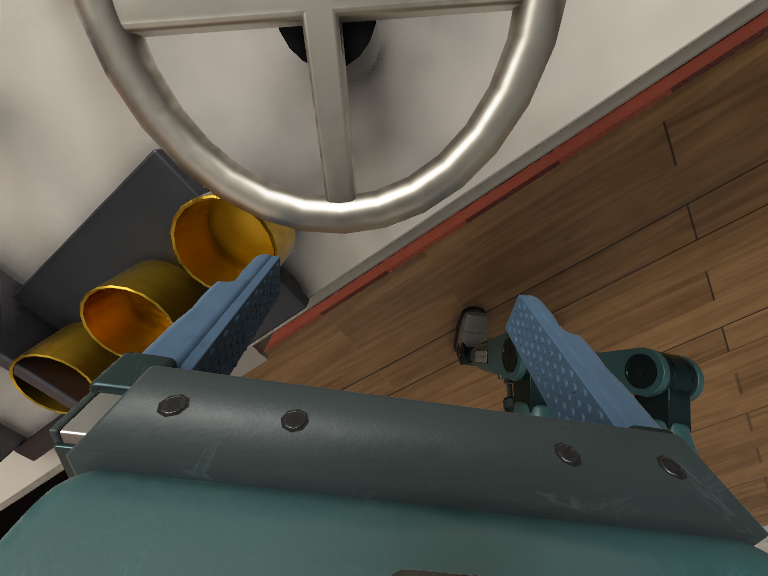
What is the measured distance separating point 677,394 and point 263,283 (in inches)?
33.63

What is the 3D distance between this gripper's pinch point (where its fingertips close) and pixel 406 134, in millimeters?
90

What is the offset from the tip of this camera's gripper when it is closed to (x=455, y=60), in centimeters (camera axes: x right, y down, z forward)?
(2.9, -11.6, 0.8)

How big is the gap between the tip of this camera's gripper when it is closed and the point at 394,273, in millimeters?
895

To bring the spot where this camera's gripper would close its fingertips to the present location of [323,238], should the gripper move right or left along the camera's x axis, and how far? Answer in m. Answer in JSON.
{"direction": "left", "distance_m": 0.045}

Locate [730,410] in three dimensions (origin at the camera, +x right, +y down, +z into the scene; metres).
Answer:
(1.405, 0.497, 1.309)

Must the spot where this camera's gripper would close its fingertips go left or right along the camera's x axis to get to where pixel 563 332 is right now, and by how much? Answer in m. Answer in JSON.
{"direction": "right", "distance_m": 0.062}

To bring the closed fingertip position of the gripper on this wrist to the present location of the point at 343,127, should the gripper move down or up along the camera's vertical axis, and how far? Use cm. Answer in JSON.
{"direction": "up", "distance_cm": 6.0}

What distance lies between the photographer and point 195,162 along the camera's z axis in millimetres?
119

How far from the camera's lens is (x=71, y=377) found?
0.218 metres

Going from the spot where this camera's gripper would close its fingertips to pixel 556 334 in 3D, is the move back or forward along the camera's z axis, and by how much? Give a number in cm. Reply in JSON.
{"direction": "back", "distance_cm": 2.9}

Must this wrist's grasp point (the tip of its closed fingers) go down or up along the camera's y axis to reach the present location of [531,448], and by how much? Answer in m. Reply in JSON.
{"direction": "down", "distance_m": 0.027}

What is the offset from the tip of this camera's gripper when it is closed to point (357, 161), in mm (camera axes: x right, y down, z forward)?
(-22, -75, 31)

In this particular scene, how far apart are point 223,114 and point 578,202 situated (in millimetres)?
1006

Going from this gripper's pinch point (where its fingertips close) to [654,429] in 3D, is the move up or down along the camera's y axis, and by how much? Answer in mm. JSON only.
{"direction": "down", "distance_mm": 34}

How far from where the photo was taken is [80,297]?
0.698 feet

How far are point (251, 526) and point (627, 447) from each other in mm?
69

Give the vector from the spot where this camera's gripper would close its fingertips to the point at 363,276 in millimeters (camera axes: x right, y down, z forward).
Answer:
(-72, -39, 876)

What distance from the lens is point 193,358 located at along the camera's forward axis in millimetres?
83

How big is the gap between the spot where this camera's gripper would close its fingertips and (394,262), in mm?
855
